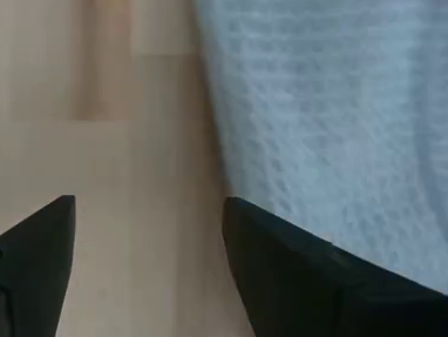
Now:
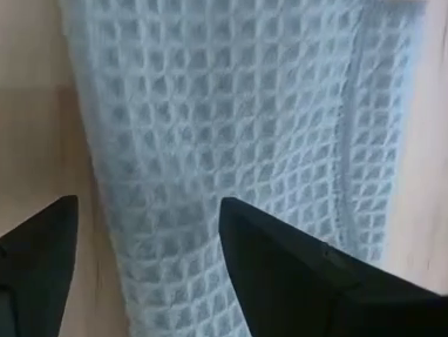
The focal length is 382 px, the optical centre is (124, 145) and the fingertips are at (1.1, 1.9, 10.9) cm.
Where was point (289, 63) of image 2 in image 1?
[371, 33]
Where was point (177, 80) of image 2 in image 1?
[282, 44]
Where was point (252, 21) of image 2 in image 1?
out of view
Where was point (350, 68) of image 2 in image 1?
[423, 36]
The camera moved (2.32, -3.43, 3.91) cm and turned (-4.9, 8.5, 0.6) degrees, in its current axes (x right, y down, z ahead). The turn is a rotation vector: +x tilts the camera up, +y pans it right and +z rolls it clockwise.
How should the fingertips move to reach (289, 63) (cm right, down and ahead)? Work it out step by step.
In image 1: (371, 33)
Lens distortion: small
With the camera's turn undone = (371, 33) rotated by (4.9, -8.5, -0.6) degrees = (301, 5)
Parallax in y = 5 - 63 = -58 px
Pixels from centre = 5 - 145 = -140 px
Depth = (focal length * move down - pixels from centre * move ahead) / parallax = (382 * (-3.43) - (-140) * 3.91) / (-58) = (-1310.26 - (-547.4)) / (-58) = -762.86 / (-58) = 13.2 cm
Right of the camera = (x - centre x) * depth / focal length = (289 - 124) * 13.2 / 382 = 5.7 cm
Down from the camera = (y - centre y) * depth / focal length = (63 - 145) * 13.2 / 382 = -2.8 cm
Offset = (right, down, depth) - fingertips = (5.7, -2.8, 13.2) - (1.1, 1.9, 10.9) = (4.6, -4.7, 2.3) cm
Between the fingers? no
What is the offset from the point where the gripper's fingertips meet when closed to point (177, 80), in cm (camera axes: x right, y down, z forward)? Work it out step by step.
In image 1: (282, 44)
Lens distortion: small
With the camera's turn undone = (282, 44) rotated by (4.9, -8.5, -0.6) degrees = (221, 13)
Parallax in y = 13 - 80 = -67 px
Pixels from centre = 13 - 145 = -132 px
Depth = (focal length * move down - pixels from centre * move ahead) / parallax = (382 * (-3.43) - (-132) * 3.91) / (-67) = (-1310.26 - (-516.12)) / (-67) = -794.14 / (-67) = 11.9 cm
Right of the camera = (x - centre x) * depth / focal length = (177 - 124) * 11.9 / 382 = 1.7 cm
Down from the camera = (y - centre y) * depth / focal length = (80 - 145) * 11.9 / 382 = -2.0 cm
Offset = (right, down, depth) - fingertips = (1.7, -2.0, 11.9) - (1.1, 1.9, 10.9) = (0.6, -3.9, 1.0) cm
Between the fingers? no
